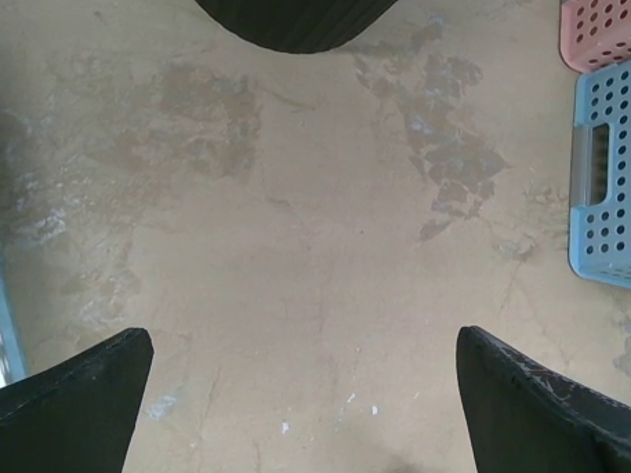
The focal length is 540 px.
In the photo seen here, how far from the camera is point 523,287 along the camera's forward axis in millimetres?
471

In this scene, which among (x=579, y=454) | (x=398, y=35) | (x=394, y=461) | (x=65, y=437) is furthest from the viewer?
(x=398, y=35)

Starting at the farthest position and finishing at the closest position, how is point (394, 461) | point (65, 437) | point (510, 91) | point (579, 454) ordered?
1. point (510, 91)
2. point (394, 461)
3. point (65, 437)
4. point (579, 454)

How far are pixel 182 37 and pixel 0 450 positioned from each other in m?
0.364

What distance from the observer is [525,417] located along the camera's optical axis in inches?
3.76

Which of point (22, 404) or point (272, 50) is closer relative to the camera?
point (22, 404)

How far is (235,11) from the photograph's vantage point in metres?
0.378

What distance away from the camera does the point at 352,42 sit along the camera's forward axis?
44.4 cm

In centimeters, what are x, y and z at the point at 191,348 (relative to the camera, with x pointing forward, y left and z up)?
(36.6, 8.4, -7.6)

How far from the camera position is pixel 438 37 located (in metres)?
0.475

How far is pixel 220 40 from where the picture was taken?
1.327 feet

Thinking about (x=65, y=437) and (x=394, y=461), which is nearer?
(x=65, y=437)

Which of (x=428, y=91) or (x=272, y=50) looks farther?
(x=428, y=91)

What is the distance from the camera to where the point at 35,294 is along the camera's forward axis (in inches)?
13.32

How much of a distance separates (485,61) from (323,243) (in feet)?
0.778

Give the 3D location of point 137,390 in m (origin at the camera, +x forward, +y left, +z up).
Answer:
(0.138, 0.046, -0.040)

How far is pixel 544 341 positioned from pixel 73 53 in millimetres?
440

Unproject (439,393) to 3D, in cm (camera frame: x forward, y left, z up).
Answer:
(42.7, -10.0, -12.7)

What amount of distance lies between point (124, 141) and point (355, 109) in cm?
17.9

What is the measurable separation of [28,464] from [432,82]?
1.449ft

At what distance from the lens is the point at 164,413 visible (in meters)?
0.355

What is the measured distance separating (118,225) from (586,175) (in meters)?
0.414

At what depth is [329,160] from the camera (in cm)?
42.1
